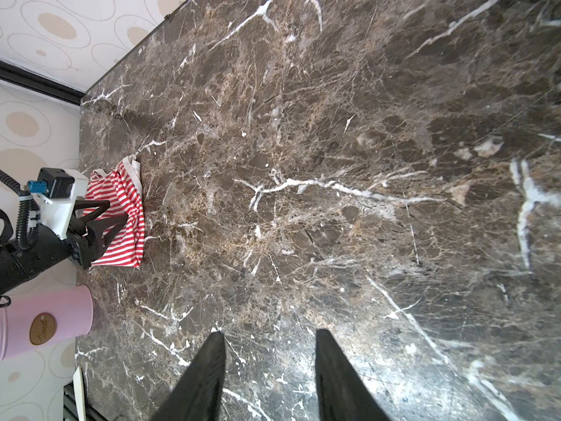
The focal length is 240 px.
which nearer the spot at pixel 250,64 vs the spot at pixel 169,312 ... the spot at pixel 250,64
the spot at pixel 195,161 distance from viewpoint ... 14.0 inches
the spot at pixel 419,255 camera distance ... 8.0 inches
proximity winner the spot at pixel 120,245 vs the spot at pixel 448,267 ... the spot at pixel 448,267
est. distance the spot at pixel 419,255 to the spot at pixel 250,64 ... 11.3 inches
